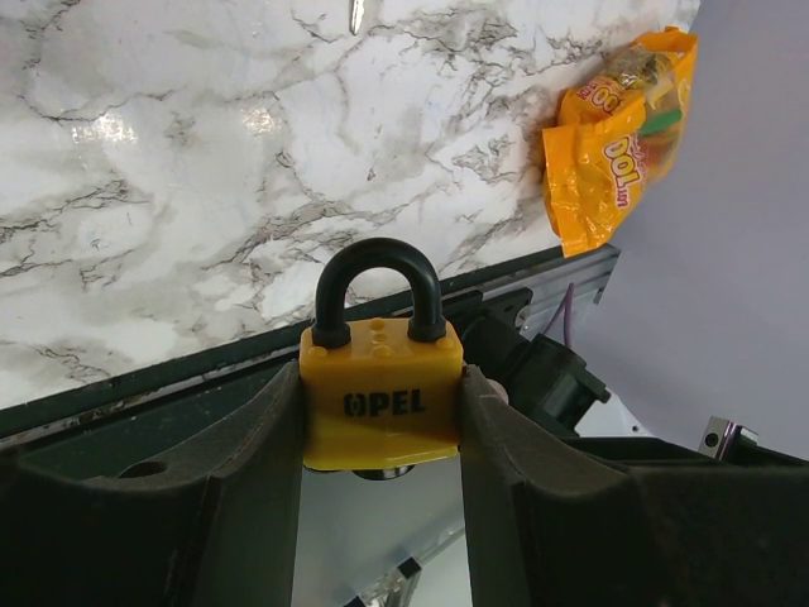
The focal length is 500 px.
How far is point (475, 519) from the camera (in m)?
0.108
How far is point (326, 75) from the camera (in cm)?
27.9
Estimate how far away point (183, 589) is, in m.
0.061
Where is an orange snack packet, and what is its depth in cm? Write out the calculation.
Position in the image: (613, 142)
Edge pixels: (547, 212), (695, 39)
Apparent size = √((695 − 547)² + (212 − 39)²) = 228 px
Real size ≈ 20.4 cm
Distance from the camera = focal length × real size ÷ apparent size = 500 × 20.4 ÷ 228 = 44.7 cm
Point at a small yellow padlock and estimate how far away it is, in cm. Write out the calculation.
Position in the image: (381, 378)
Edge pixels: (381, 238), (381, 469)
Apparent size = 469 − 238 = 231 px
Real size ≈ 6.3 cm
Distance from the camera = focal length × real size ÷ apparent size = 500 × 6.3 ÷ 231 = 13.6 cm
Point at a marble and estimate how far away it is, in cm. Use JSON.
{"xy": [197, 148], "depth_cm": 25.3}
